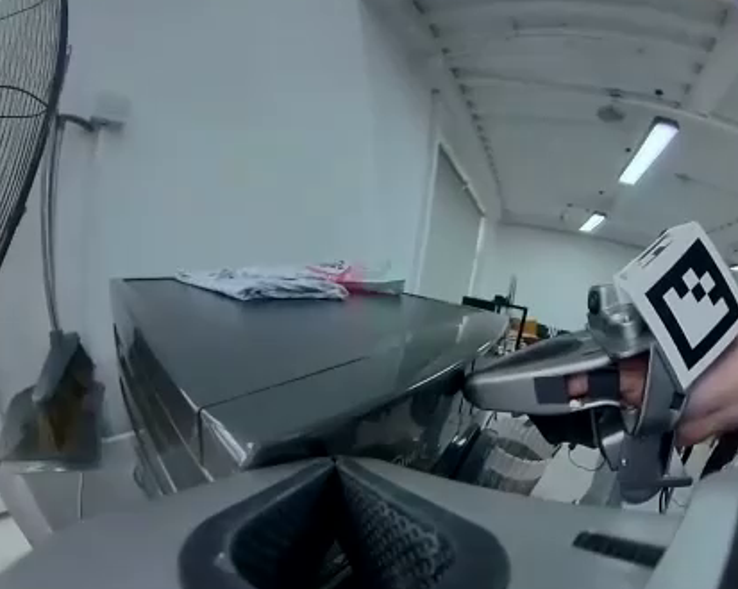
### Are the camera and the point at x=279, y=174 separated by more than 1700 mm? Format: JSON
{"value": false}

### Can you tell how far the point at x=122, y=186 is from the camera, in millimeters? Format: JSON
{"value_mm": 490}

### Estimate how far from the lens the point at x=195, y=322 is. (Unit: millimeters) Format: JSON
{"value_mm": 190}

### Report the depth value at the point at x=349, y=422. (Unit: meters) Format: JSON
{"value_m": 0.110}

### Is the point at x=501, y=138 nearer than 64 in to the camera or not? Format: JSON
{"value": false}

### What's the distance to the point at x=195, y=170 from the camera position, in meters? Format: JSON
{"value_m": 0.655}

